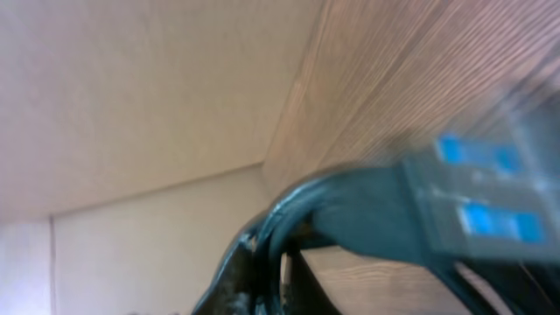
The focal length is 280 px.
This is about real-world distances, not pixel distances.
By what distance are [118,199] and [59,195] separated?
0.708 ft

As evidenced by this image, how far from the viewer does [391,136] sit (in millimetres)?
358

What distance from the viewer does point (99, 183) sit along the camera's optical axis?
67.7 cm

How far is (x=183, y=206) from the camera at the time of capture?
927mm

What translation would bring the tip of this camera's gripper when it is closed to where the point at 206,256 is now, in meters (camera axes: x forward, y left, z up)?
(0.775, 0.217, -0.274)

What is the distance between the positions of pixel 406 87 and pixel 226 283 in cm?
31.3

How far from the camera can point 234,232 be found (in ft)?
3.019

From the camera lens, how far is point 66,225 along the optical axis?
32.77 inches

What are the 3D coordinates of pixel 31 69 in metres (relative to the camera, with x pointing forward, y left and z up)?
(0.358, 0.312, 0.110)

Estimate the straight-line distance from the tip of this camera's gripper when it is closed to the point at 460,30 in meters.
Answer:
0.263

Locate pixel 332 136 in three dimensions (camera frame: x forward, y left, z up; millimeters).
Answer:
(493, -94, 33)

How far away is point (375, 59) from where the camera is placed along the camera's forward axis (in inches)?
13.69

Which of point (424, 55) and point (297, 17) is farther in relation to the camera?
point (297, 17)

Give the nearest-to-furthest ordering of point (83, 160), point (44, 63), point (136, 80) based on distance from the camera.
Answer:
point (44, 63)
point (136, 80)
point (83, 160)

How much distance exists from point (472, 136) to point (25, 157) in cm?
67.3

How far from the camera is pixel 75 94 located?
416mm

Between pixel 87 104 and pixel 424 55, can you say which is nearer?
pixel 424 55

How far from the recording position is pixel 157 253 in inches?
33.37

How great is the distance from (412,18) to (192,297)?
84.9 centimetres

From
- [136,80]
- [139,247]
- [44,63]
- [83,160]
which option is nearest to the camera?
[44,63]

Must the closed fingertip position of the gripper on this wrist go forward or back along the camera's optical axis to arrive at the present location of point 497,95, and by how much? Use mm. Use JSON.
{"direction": "forward", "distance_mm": 138}

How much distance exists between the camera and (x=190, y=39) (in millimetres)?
404

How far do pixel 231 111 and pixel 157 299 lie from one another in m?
0.585

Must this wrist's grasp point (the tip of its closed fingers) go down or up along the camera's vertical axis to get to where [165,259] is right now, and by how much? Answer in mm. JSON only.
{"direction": "down", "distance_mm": 274}

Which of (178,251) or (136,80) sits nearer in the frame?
(136,80)

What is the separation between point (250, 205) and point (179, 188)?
0.244m

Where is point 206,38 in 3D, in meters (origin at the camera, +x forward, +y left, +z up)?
(0.415, 0.105, 0.172)
